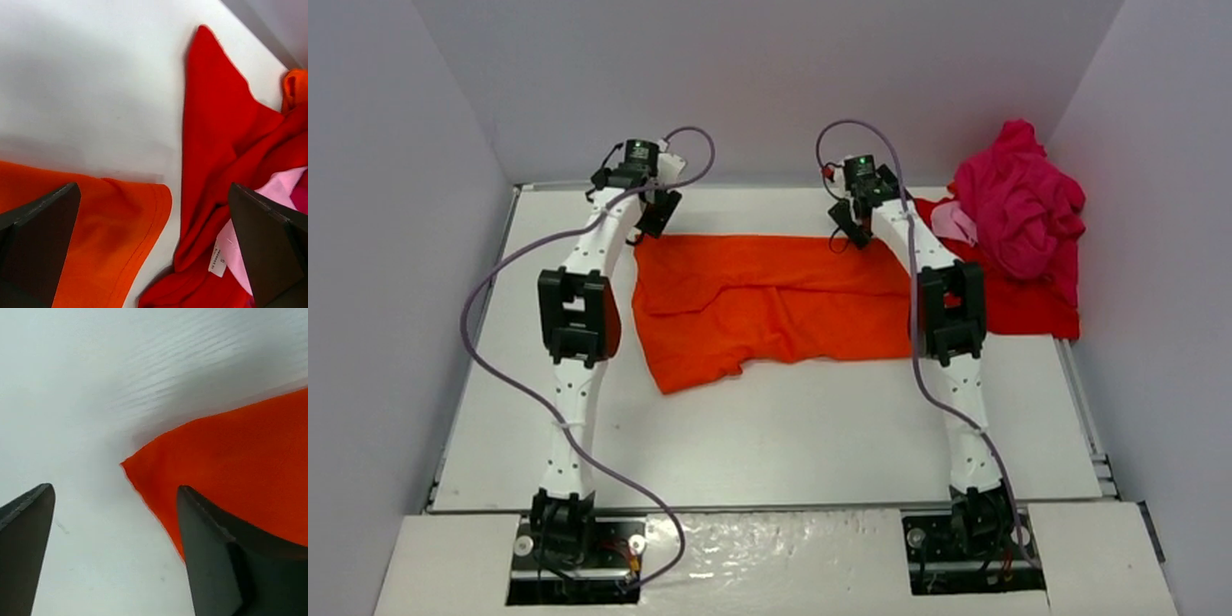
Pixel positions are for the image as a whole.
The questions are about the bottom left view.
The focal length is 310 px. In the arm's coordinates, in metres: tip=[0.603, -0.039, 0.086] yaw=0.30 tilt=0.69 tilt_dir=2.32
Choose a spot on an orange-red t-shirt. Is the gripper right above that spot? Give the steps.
Orange-red t-shirt: pixel (285, 465)
Spot straight below the gripper: (143, 462)
Offset right in the picture: about 0.081 m
Offset up in the picture: about 0.006 m
Picture right, in the arm's axes = (cos(yaw), sin(yaw)) = (cos(0.30), sin(0.30)) = (0.955, 0.296)
Picture up, in the arm's axes = (-sin(yaw), cos(yaw)) = (-0.296, 0.955)
Move = offset right * picture right + offset up * picture up = 0.081 * (0.955, 0.296) + 0.006 * (-0.296, 0.955) = (0.076, 0.030) m
Goal = tip + move = (0.603, -0.039) + (0.076, 0.030) = (0.679, -0.009) m
Length of the move = sqrt(0.076^2 + 0.030^2) = 0.082 m
Lined up (within 0.02 m)? 0.082 >= 0.02, so no
